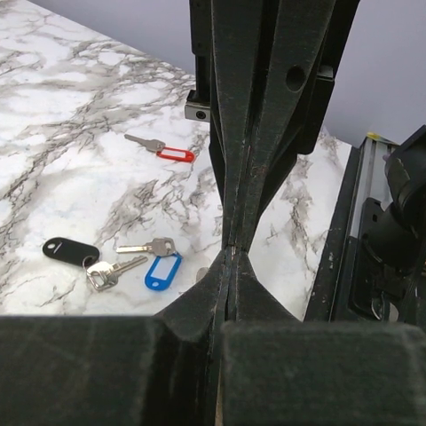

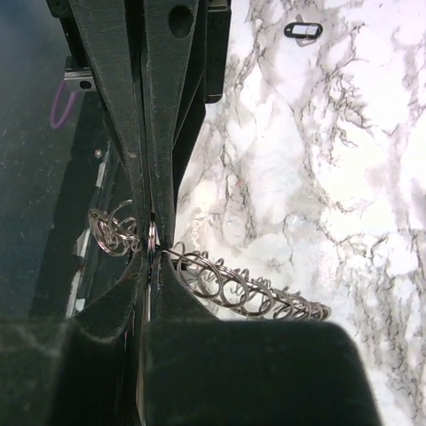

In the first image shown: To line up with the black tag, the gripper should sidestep left.
